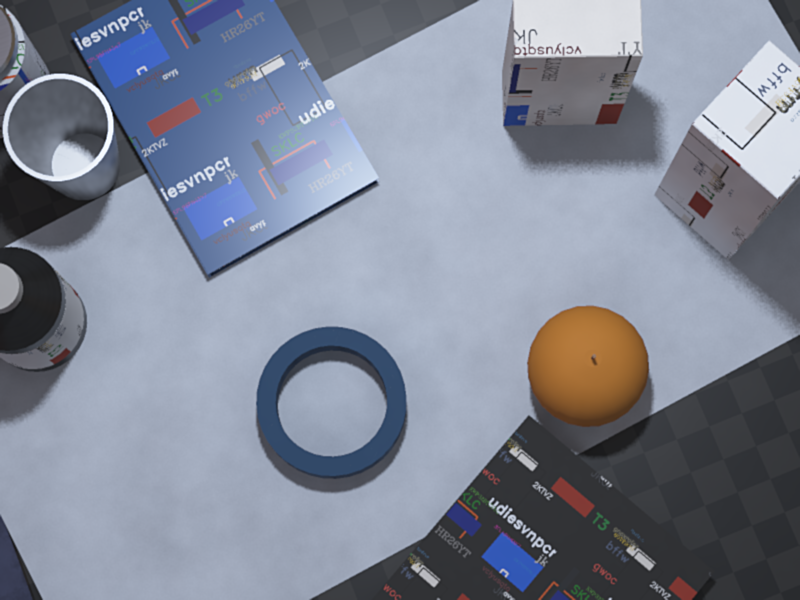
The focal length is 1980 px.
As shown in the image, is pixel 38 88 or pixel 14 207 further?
pixel 14 207

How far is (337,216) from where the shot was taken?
55.00 inches

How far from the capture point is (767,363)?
1.378 metres

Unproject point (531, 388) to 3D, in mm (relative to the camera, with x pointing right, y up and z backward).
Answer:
(91, -61, -1375)

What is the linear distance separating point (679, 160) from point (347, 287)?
0.834 ft

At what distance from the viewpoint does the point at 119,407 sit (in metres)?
1.375

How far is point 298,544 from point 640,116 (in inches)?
15.19

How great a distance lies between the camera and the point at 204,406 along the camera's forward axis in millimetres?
1375

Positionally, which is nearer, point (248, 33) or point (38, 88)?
point (38, 88)

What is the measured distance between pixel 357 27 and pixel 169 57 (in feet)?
0.446

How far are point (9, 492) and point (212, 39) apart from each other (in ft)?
1.141

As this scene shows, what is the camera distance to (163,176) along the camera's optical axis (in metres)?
1.390

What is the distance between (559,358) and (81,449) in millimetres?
338

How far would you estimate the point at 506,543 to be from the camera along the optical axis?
52.88 inches

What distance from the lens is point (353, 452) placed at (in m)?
1.344

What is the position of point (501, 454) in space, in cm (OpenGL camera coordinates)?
(6.9, -10.5, -135.3)

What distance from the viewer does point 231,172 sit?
4.562 ft

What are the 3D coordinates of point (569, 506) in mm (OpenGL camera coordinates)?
(115, -140, -1347)

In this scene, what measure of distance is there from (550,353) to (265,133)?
261 mm

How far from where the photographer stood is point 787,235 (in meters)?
1.392
